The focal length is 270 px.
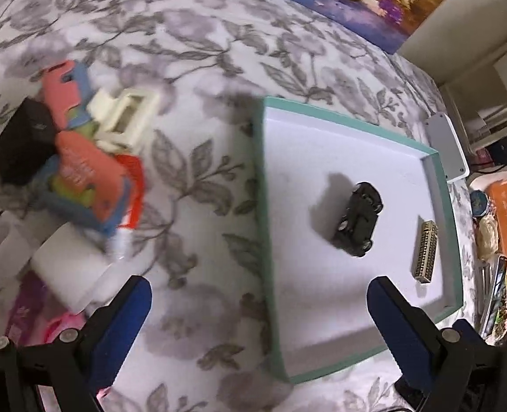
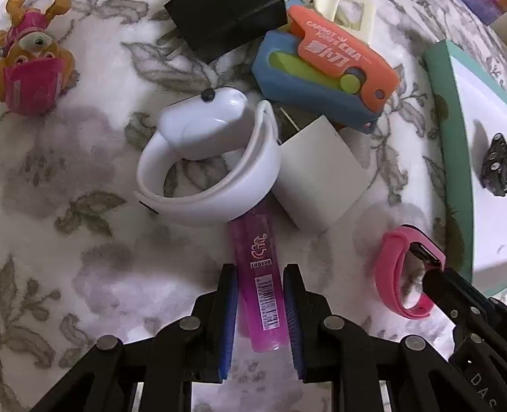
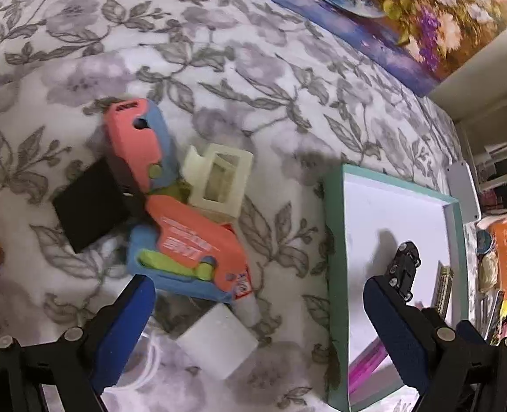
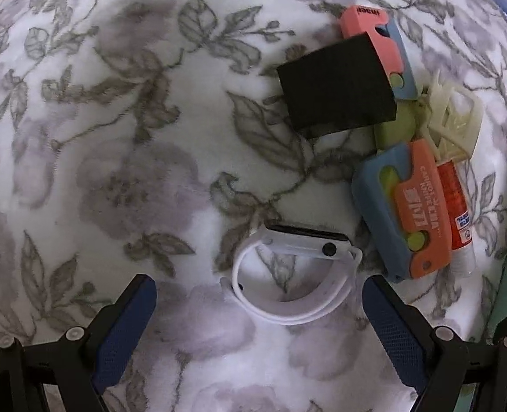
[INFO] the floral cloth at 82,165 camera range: 13.4 centimetres
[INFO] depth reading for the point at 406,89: 13.0 centimetres
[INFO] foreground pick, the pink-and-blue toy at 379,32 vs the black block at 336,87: the black block
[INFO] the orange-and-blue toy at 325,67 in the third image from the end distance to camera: 11.6 centimetres
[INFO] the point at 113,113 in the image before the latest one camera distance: 16.1 centimetres
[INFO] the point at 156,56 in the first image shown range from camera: 22.0 centimetres
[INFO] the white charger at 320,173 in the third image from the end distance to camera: 11.2 centimetres
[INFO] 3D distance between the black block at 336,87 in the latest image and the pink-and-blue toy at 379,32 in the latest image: 7.2 centimetres
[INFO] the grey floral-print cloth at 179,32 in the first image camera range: 23.7 centimetres
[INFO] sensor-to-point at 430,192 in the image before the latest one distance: 31.1 centimetres
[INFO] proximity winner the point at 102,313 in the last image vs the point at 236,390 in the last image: the point at 102,313 in the last image
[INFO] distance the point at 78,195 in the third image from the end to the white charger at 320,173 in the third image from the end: 11.1 centimetres
